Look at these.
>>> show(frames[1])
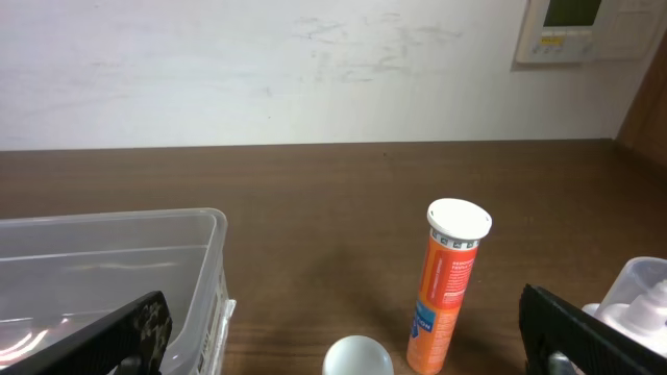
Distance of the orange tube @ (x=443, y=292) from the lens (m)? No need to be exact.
0.20
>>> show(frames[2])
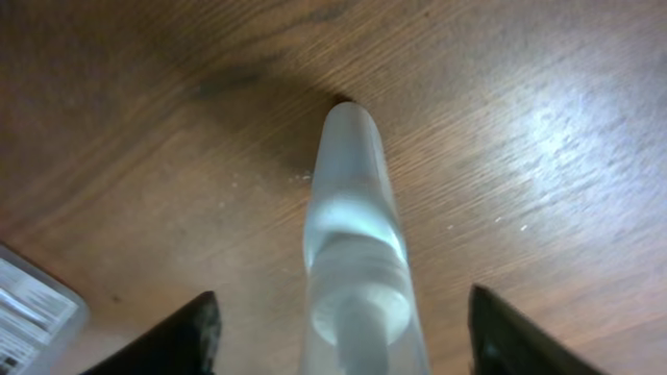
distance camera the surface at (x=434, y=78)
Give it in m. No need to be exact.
0.17
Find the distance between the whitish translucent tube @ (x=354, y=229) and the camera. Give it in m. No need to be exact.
0.09
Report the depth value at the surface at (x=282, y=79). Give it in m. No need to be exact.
0.17
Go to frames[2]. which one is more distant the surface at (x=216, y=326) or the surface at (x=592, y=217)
surface at (x=592, y=217)
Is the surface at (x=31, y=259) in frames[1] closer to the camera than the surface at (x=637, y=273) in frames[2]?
No.
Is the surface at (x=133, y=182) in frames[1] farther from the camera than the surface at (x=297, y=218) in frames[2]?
Yes.
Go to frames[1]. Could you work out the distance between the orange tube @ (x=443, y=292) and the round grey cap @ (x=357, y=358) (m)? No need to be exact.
0.09
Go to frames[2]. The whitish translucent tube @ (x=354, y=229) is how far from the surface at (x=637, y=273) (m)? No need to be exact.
0.24
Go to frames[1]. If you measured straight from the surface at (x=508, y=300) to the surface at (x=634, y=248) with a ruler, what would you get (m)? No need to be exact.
0.19
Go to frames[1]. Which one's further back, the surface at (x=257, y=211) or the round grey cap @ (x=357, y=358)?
surface at (x=257, y=211)
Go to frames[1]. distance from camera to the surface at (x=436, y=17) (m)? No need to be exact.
0.53
